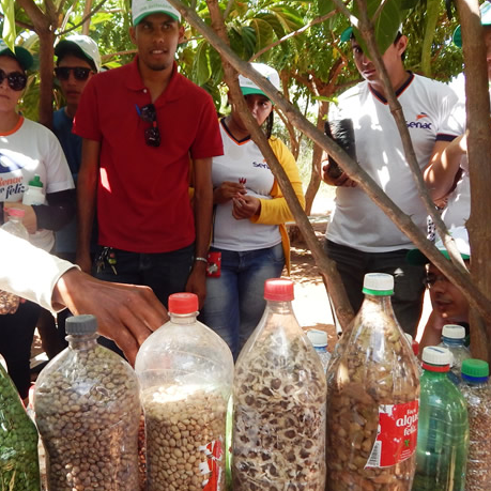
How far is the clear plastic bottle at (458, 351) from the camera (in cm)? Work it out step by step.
Endpoints: (448, 324), (458, 384)
Actual size ≈ 12.5 cm
Apparent size = √((458 − 448)² + (384 − 324)²) = 61 px
Focal length ≈ 620 px
Depth = focal length × actual size ÷ apparent size = 620 × 12.5 ÷ 61 = 127.0 cm
